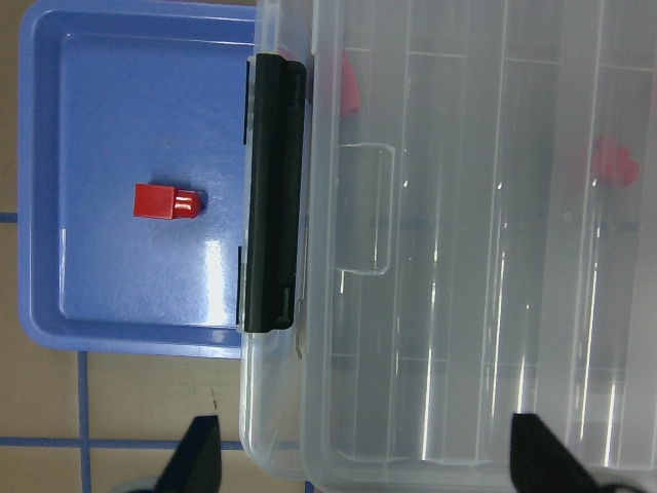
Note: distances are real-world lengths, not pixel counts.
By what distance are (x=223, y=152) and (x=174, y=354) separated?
0.206 m

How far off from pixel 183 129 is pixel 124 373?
258mm

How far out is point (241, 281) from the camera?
31.5cm

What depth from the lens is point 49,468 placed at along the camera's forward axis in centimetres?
50.4

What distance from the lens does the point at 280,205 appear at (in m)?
0.311

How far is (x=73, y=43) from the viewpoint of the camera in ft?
1.518

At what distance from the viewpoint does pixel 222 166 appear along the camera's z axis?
0.475 m

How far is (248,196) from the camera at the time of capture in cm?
30.8

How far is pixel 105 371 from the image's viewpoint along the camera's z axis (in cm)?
49.3

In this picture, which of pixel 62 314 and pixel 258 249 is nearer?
pixel 258 249

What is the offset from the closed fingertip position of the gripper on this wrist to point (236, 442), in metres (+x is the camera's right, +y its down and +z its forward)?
(-0.113, 0.148, 0.338)

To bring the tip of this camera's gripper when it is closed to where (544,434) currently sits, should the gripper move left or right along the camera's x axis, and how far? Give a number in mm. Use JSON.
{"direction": "right", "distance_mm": 46}

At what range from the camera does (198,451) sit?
12.2 cm

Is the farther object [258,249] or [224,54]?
[224,54]

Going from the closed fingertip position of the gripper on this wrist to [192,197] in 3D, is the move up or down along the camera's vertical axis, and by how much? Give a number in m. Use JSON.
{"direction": "up", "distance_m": 0.105}

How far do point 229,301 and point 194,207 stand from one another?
0.101m

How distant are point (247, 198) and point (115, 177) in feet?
0.772

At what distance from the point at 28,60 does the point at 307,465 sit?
0.435 metres

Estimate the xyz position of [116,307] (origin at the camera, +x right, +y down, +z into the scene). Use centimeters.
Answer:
(-22.2, 6.3, 48.6)

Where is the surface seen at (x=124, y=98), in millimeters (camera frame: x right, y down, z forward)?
(-205, -146, 468)

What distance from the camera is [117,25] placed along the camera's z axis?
0.450 metres

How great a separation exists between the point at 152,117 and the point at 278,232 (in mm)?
245

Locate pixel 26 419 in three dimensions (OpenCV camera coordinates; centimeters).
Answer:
(-32.4, 18.3, 49.9)

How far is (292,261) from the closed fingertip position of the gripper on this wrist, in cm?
16.9

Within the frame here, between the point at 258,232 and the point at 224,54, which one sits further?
the point at 224,54
